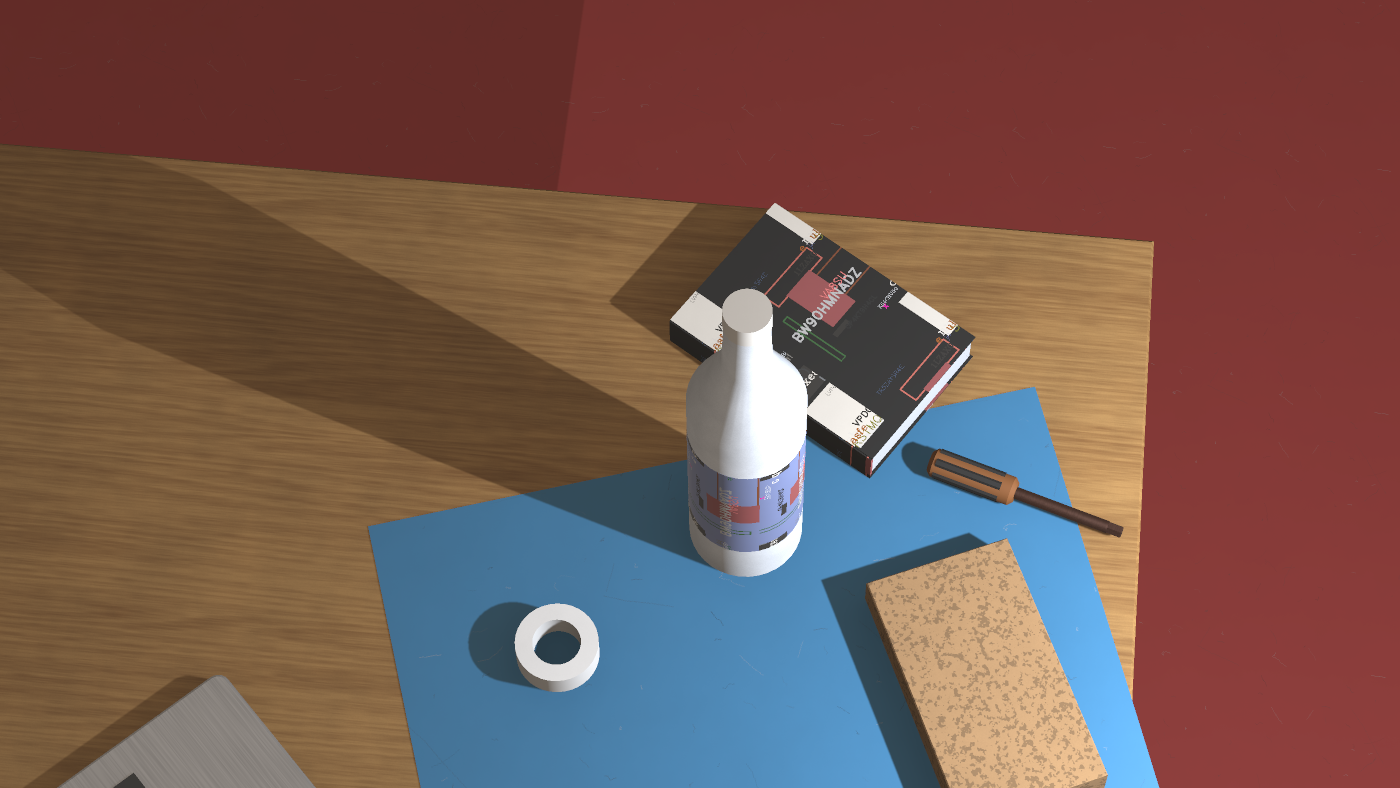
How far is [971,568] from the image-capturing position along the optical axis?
219.9cm

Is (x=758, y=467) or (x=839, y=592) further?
(x=839, y=592)

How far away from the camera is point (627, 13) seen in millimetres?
3427

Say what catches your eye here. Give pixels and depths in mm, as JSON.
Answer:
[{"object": "bottle", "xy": [746, 445], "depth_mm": 2057}]

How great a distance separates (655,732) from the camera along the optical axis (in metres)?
2.177

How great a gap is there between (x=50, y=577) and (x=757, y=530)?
0.478 meters

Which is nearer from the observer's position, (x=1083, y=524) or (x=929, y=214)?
(x=1083, y=524)

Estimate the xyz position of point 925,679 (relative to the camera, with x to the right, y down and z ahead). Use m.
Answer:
(0.146, 0.185, 2.164)

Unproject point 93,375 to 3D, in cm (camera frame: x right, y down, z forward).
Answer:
(-41.9, -1.3, 230.1)

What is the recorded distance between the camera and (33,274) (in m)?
2.338

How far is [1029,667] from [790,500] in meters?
0.191

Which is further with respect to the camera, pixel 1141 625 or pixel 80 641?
pixel 1141 625

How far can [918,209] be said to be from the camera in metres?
3.317

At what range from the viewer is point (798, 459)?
6.927 ft

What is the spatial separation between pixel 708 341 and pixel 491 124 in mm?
1138

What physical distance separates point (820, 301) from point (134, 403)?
1.563 ft

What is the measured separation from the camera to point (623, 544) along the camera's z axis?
2.239 meters

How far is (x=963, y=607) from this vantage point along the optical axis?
2187 mm
